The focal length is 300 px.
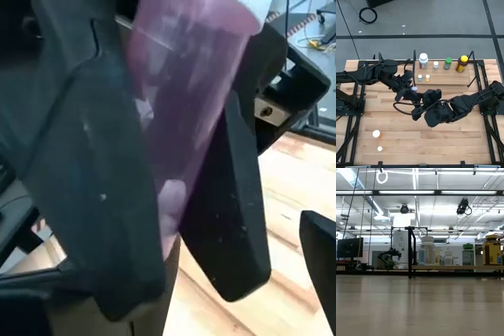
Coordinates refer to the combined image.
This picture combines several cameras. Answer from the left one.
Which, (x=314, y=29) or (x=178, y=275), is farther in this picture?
(x=314, y=29)

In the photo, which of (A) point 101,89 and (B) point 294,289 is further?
(B) point 294,289

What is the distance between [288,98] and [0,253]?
0.667 metres

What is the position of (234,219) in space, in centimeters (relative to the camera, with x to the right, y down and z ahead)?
(1.4, 1.1, 6.0)

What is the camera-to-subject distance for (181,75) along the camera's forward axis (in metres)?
0.059

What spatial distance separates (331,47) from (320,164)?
6.721 feet

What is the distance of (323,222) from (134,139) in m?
0.068

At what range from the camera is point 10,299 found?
3.8 cm

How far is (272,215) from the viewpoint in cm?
52.1

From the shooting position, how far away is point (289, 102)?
12.9 cm

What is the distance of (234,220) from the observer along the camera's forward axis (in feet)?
0.199

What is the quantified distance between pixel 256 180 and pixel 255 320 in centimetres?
41.2

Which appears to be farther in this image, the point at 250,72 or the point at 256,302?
the point at 256,302

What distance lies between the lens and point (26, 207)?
2.317 ft

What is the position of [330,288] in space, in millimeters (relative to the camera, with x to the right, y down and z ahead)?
(45, 33, 78)

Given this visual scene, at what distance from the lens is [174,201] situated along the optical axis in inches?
2.57

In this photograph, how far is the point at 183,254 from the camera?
53.5 centimetres
